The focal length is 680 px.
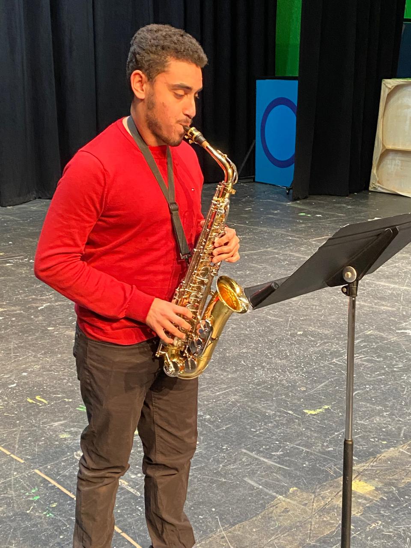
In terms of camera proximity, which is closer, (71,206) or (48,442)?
(71,206)

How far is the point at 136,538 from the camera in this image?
85.4 inches

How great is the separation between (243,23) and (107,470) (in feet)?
28.4

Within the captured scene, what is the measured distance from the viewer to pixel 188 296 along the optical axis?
6.26ft

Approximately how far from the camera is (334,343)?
374 centimetres

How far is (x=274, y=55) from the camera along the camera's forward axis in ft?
32.8

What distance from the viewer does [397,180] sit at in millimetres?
8688

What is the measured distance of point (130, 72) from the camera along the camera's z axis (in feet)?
5.63

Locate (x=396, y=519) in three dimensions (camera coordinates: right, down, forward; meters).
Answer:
(0.64, 0.82, 2.27)

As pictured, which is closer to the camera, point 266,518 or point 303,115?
point 266,518

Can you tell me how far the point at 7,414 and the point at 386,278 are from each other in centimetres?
302

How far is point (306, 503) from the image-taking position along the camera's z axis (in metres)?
2.37

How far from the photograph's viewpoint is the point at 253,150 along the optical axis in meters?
10.1

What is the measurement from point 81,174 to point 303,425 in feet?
5.62

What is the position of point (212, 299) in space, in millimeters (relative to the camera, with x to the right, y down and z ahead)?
(21, 78, 2039)

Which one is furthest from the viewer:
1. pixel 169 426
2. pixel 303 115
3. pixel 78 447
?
pixel 303 115

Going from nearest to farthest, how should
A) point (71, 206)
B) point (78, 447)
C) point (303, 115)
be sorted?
point (71, 206) < point (78, 447) < point (303, 115)

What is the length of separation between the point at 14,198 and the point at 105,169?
6310 mm

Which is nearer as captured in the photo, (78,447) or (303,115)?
(78,447)

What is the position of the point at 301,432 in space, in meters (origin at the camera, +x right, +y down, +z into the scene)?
(0.40, 0.66, 2.84)

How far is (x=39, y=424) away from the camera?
2871mm

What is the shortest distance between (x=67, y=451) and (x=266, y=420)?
0.85 metres

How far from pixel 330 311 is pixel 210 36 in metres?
6.04
